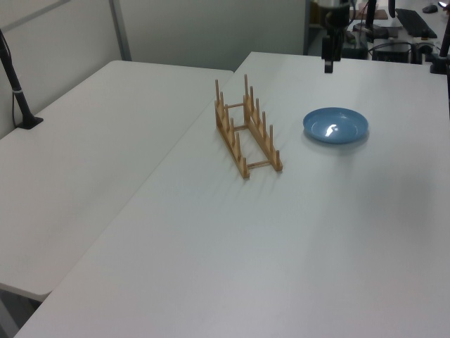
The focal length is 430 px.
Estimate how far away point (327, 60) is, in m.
1.127
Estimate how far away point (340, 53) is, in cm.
121.8
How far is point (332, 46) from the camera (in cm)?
110.5
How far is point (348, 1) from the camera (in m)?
1.074
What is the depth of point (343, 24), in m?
1.107
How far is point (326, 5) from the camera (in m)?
1.083
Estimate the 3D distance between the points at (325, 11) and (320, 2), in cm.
2.6
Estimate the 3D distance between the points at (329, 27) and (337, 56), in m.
0.134
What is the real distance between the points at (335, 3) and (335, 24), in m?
0.052
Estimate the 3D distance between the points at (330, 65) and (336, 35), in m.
0.077
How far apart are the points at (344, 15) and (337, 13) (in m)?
0.023
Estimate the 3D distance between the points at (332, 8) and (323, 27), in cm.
5.2
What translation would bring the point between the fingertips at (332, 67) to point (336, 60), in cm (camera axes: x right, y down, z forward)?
1.8, -2.7, 3.0
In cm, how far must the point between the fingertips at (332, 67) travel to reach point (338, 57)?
4.6
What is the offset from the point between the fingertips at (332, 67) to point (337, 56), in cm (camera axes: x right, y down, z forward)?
2.0, -3.6, 2.3
